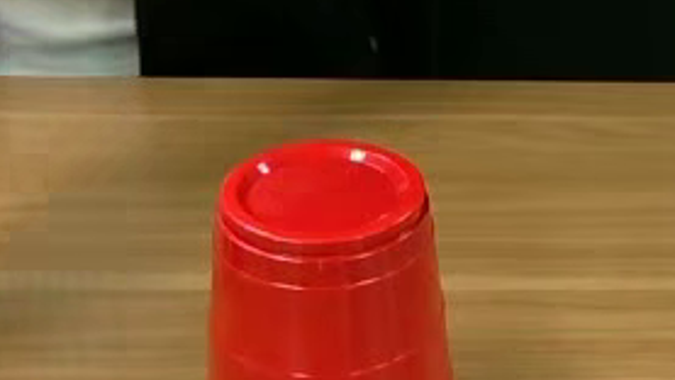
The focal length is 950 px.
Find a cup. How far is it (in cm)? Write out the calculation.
Location: (330, 369)
Edges: (208, 369), (452, 369)
Size in pixels = 452 - 208 = 244 px
Real size ≈ 7.5 cm
Depth = focal length · real size / size in pixels = 950 · 7.5 / 244 = 29.2 cm
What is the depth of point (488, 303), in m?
0.420
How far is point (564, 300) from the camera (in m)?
0.421
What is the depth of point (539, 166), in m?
0.535
